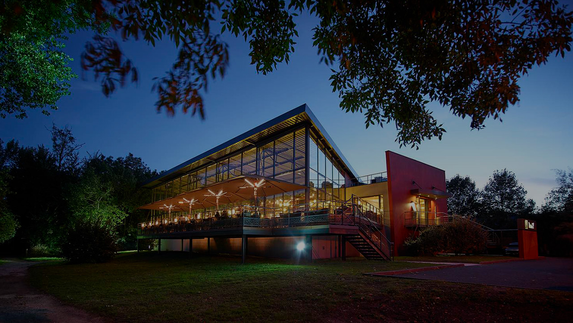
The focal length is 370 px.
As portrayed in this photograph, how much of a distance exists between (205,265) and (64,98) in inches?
338

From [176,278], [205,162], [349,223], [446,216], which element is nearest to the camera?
[176,278]

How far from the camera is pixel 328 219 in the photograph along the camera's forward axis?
52.3ft

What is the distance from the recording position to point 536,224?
20.7 meters

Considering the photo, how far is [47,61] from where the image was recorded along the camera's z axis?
12211 mm

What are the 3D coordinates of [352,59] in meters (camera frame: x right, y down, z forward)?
(1.24, -1.93, 6.94)

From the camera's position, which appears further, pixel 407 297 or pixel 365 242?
pixel 365 242

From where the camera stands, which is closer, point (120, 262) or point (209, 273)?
point (209, 273)

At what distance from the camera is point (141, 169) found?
55.3 meters

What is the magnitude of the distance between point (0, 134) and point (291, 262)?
51.6 m

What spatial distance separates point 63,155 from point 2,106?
120ft

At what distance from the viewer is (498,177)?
1912 inches

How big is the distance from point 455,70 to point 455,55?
0.29 metres

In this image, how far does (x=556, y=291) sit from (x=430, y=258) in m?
13.7

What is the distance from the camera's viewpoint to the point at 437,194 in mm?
26422

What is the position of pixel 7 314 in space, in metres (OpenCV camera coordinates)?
(-5.22, 2.85, 6.86)

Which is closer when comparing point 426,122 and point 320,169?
point 426,122

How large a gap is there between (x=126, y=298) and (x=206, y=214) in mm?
14313

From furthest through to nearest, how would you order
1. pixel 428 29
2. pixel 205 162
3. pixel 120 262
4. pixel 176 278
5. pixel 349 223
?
pixel 205 162 > pixel 120 262 > pixel 349 223 > pixel 176 278 > pixel 428 29

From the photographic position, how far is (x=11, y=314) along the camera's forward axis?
6848 millimetres

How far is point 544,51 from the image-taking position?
16.8ft

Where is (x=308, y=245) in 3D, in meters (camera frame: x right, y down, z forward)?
(1.10, 4.18, 18.25)

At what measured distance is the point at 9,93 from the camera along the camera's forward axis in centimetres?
1259
